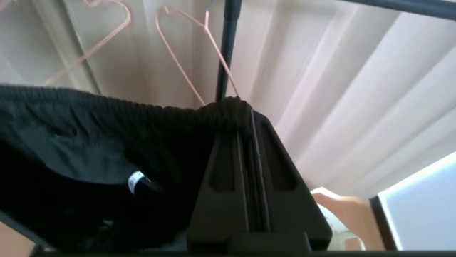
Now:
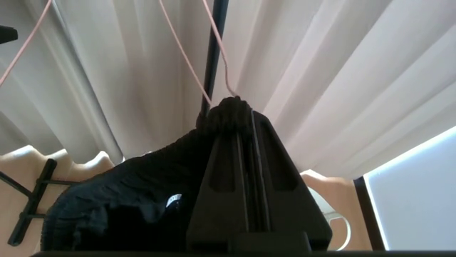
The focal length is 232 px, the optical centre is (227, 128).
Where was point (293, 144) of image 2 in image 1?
[304, 160]
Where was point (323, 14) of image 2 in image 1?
[328, 39]
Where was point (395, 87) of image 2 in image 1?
[404, 106]
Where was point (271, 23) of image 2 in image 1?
[279, 48]
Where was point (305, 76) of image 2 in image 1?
[313, 96]
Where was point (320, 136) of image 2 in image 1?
[331, 154]
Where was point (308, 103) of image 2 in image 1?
[317, 122]
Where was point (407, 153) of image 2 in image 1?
[424, 172]
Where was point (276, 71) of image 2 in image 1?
[285, 92]
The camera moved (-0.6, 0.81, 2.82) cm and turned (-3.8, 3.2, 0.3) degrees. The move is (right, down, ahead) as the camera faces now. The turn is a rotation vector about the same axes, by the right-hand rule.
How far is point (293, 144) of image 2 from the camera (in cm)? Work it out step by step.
Same point in image 1: (304, 160)
Lens distortion: small
Without the rotation = (304, 160) rotated by (3.8, -3.2, -0.3) degrees = (290, 144)
Shift in x = 290 − 293 = -3 px, too small to triangulate
Depth ≈ 103.6 cm
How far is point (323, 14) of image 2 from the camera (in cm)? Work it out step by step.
Same point in image 1: (328, 39)
Lens distortion: small
Without the rotation = (328, 39) rotated by (3.8, -3.2, -0.3) degrees = (315, 23)
Shift in y = 23 − 14 = 9 px, too small to triangulate
Depth ≈ 53.2 cm
